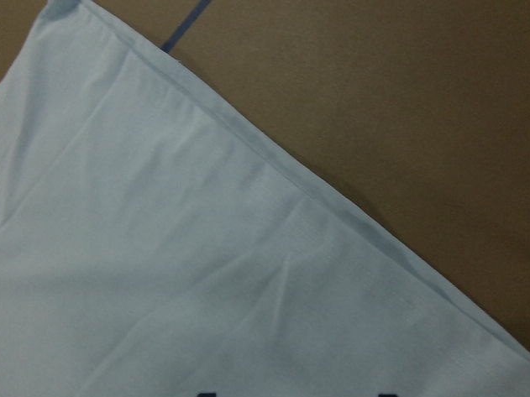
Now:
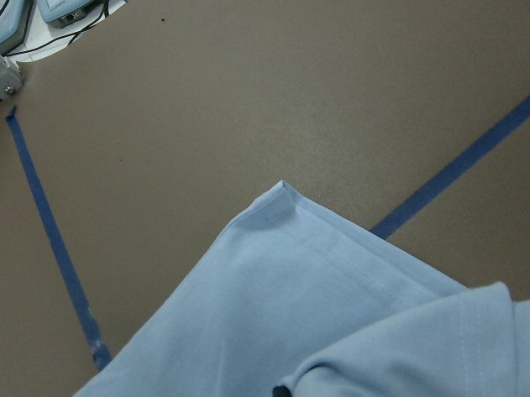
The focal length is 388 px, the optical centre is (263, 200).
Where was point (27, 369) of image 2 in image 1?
out of view
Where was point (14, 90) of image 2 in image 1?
out of view
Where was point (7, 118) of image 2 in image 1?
out of view
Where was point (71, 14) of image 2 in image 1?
out of view
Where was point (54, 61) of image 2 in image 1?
out of view
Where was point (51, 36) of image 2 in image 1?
out of view
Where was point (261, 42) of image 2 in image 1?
out of view
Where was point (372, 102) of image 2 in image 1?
out of view
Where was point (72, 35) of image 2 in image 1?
out of view
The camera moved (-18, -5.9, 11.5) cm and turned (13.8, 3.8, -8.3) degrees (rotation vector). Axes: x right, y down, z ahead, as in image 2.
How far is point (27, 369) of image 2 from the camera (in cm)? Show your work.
Match in image 1: out of view, so can't triangulate
Depth ≈ 24.7 cm
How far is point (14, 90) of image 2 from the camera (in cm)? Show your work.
Match in image 1: out of view, so can't triangulate
Depth ≈ 41.0 cm
